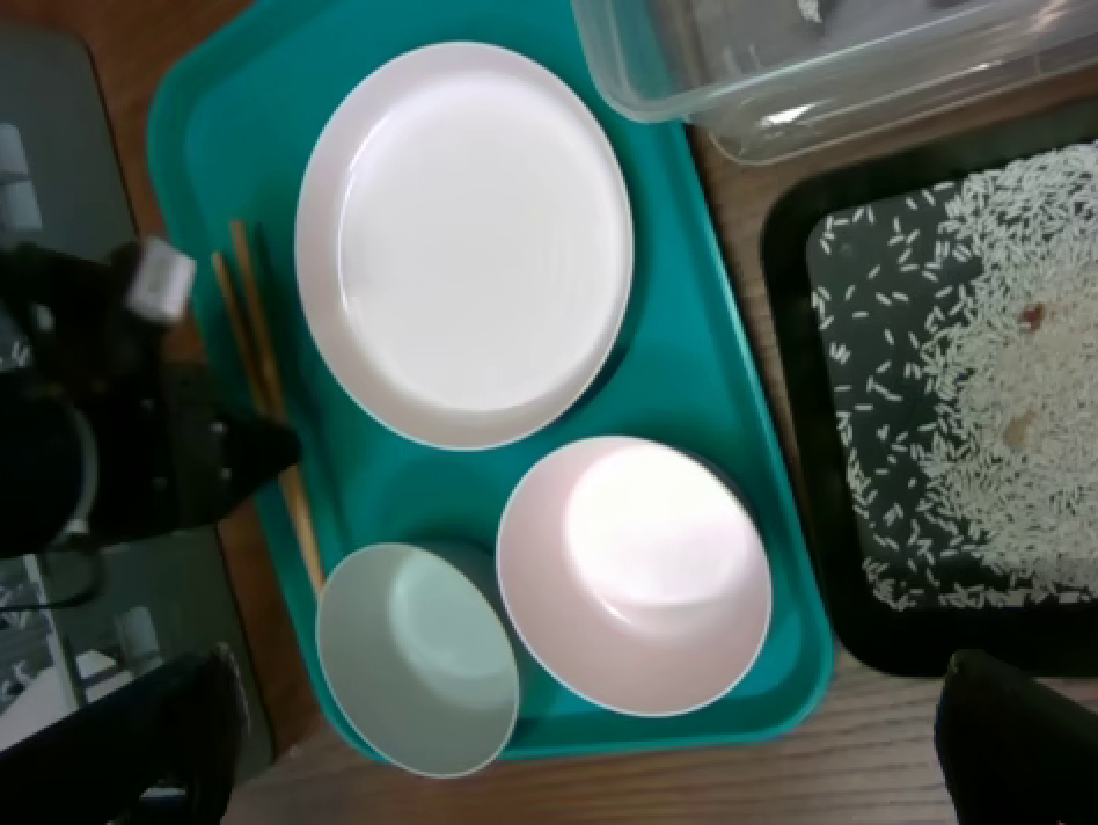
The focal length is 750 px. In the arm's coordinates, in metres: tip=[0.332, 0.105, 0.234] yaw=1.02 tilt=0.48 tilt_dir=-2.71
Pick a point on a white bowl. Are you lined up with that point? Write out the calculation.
White bowl: at (631, 559)
Spot straight below the gripper: (816, 412)
Offset right in the picture: about -0.079 m
Offset up in the picture: about -0.076 m
Picture right, in the arm's axes = (cos(yaw), sin(yaw)) = (cos(1.02), sin(1.02)) = (0.523, 0.852)
Picture up, in the arm's axes = (-sin(yaw), cos(yaw)) = (-0.852, 0.523)
Move = offset right * picture right + offset up * picture up = -0.079 * (0.523, 0.852) + (-0.076) * (-0.852, 0.523) = (0.023, -0.107) m
New position = tip + move = (0.332, 0.105) + (0.023, -0.107) = (0.355, -0.002) m
Distance to move = sqrt(0.023^2 + (-0.107)^2) = 0.109 m
Lined up (within 0.02 m)? 0.109 >= 0.02, so no
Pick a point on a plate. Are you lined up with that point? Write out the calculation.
Plate: at (462, 218)
Spot straight below the gripper: (816, 412)
Offset right in the picture: about -0.170 m
Offset up in the picture: about 0.082 m
Picture right, in the arm's axes = (cos(yaw), sin(yaw)) = (cos(1.02), sin(1.02)) = (0.523, 0.852)
Picture up, in the arm's axes = (-sin(yaw), cos(yaw)) = (-0.852, 0.523)
Move = offset right * picture right + offset up * picture up = -0.170 * (0.523, 0.852) + 0.082 * (-0.852, 0.523) = (-0.159, -0.102) m
New position = tip + move = (0.332, 0.105) + (-0.159, -0.102) = (0.173, 0.003) m
Distance to move = sqrt((-0.159)^2 + (-0.102)^2) = 0.189 m
Lined up (within 0.02 m)? 0.189 >= 0.02, so no
